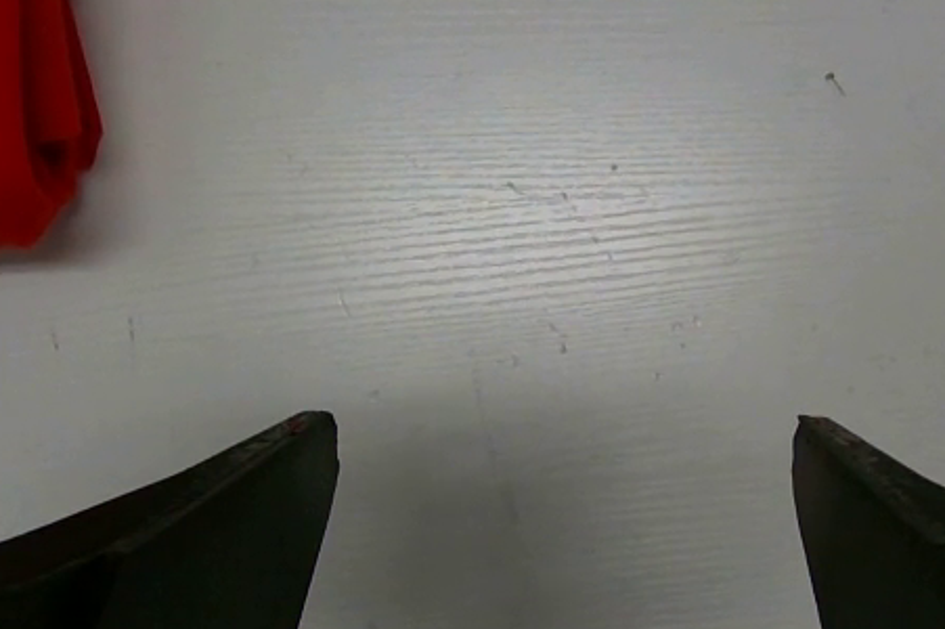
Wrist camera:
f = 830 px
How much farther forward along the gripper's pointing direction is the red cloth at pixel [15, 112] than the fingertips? 0.099 m in the pointing direction.
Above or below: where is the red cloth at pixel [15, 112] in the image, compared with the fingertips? The red cloth at pixel [15, 112] appears above the fingertips in the image.
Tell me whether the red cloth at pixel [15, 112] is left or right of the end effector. Hmm, left.
